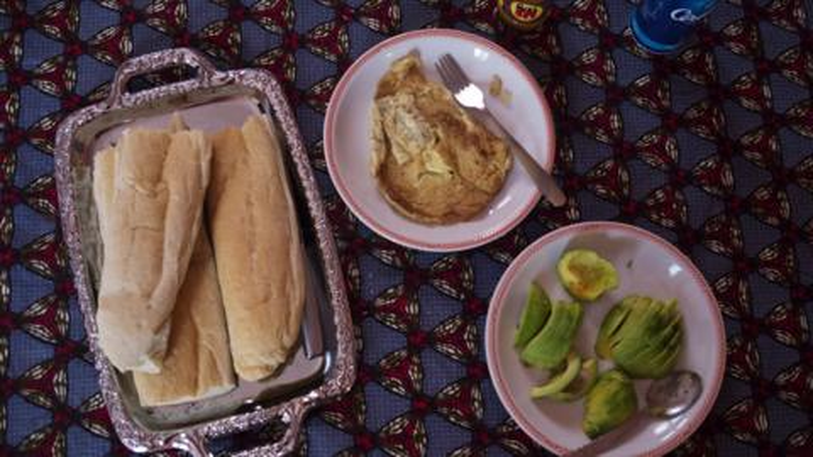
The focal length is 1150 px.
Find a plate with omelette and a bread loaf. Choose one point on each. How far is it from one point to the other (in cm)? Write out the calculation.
Plate with omelette: pixel (436, 143), depth ≈ 117.6 cm
Bread loaf: pixel (254, 247), depth ≈ 110.5 cm
Difference across the image ≈ 20.5 cm
Depth difference = 117.6 − 110.5 = 7.1 cm
Straight-line distance = √(difference across the image² + depth difference²) = √(20.5² + 7.1²) = 21.7 cm
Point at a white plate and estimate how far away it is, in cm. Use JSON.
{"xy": [359, 144], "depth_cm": 118.6}
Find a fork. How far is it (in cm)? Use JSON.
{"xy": [480, 109], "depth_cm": 119.2}
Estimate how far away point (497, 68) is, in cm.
120.1
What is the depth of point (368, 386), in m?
1.161
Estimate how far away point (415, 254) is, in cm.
118.9
